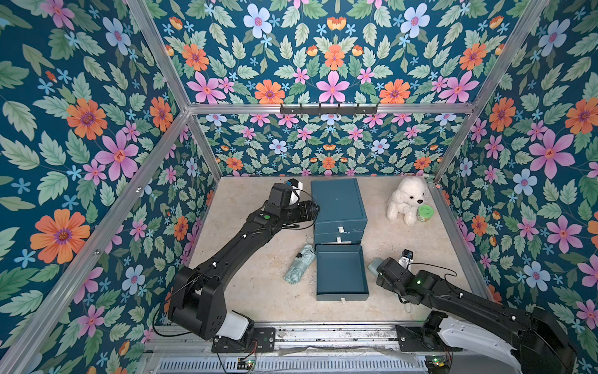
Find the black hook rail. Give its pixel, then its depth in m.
(339, 111), 0.936 m
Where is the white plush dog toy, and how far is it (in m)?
(411, 193), 0.923 m
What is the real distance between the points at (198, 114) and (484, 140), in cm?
118.7
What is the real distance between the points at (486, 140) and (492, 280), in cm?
55.6
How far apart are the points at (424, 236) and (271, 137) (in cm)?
82.8
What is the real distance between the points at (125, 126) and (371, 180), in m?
1.026
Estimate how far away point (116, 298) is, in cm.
64.9
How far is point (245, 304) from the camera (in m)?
0.832
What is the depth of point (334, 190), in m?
0.876
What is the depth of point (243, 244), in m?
0.525
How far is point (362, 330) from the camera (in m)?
0.781
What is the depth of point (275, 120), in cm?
100.8
